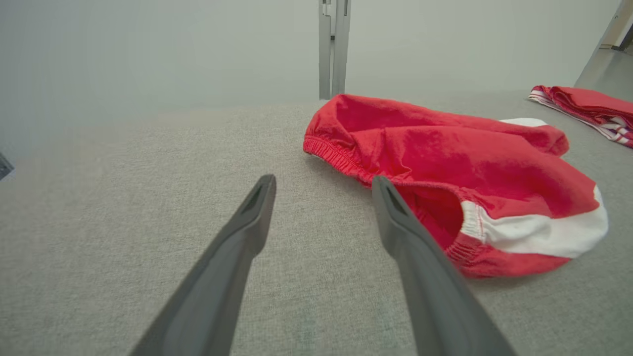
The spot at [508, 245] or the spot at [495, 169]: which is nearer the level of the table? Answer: The one that's lower is the spot at [508, 245].
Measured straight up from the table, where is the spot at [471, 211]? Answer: Relative to the table, the height of the spot at [471, 211] is 5.9 cm.
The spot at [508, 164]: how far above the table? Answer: The spot at [508, 164] is 6.1 cm above the table.
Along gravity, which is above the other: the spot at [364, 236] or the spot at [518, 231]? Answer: The one that's higher is the spot at [518, 231].
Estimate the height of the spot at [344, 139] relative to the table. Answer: The spot at [344, 139] is 4.4 cm above the table.
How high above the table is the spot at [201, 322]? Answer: The spot at [201, 322] is 11.5 cm above the table.
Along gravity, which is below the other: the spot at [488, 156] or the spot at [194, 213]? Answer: The one that's lower is the spot at [194, 213].
